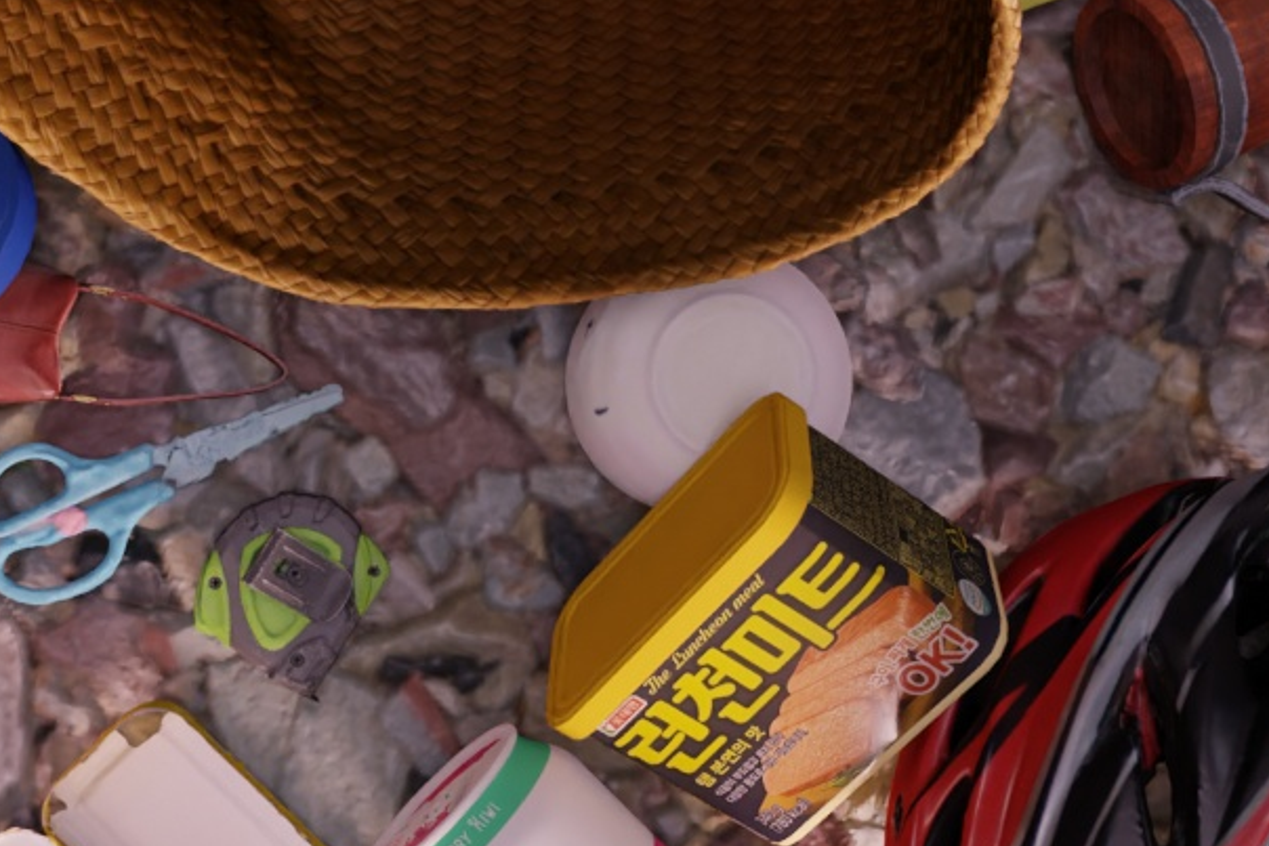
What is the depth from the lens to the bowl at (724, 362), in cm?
70.2
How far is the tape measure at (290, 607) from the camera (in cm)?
67.4
